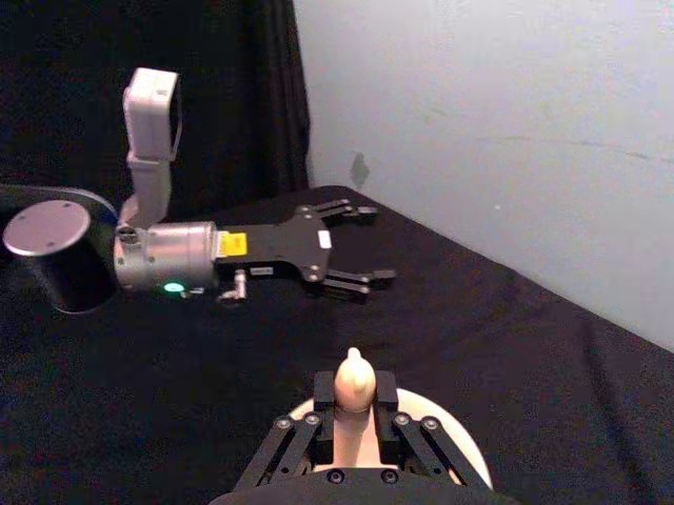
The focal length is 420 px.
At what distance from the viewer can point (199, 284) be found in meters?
0.339

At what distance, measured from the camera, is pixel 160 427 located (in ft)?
1.144

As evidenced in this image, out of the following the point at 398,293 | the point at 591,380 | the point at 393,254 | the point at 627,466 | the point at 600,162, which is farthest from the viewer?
the point at 393,254

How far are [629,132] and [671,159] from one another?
0.043 m

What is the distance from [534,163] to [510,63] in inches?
4.55

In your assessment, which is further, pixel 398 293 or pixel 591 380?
pixel 398 293

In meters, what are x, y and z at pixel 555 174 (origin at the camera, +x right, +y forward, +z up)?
(0.243, 0.454, 0.087)

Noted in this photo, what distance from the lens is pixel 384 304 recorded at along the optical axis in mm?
494

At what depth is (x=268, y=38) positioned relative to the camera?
0.838 m

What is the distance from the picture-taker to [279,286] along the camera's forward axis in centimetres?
54.3

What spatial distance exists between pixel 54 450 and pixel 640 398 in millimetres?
486

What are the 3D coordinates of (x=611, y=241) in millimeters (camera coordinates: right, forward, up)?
(283, 420, 12)

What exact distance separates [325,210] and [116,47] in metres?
0.639

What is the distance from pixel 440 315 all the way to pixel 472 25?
0.346m

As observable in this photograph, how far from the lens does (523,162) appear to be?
1.590 ft

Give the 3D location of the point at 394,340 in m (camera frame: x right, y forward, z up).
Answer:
(0.062, 0.436, -0.092)

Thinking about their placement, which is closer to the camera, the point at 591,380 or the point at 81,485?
the point at 81,485

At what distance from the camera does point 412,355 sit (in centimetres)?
41.4

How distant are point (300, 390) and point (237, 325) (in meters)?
0.131

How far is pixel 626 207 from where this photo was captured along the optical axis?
399 millimetres

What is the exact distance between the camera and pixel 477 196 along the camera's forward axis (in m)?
0.562

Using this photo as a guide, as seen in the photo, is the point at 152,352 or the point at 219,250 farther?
the point at 152,352

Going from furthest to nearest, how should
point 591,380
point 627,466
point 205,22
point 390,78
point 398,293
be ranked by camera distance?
1. point 205,22
2. point 390,78
3. point 398,293
4. point 591,380
5. point 627,466
